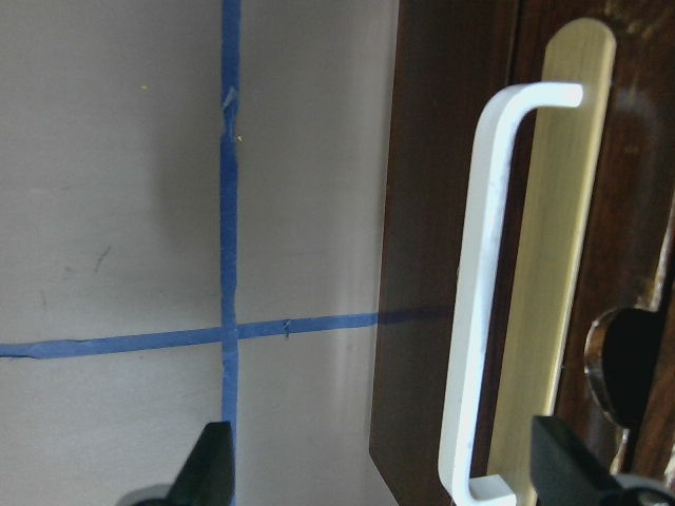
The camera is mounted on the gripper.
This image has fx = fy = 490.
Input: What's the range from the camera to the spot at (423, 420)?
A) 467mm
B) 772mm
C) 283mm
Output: C
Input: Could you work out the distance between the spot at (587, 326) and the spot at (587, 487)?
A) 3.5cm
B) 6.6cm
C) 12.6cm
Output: B
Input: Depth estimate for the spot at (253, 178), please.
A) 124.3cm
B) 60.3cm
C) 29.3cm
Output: C
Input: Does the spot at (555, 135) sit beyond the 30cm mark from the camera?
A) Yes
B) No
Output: B
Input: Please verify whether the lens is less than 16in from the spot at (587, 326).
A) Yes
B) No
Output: A
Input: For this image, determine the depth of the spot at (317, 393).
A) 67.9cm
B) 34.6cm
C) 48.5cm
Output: B
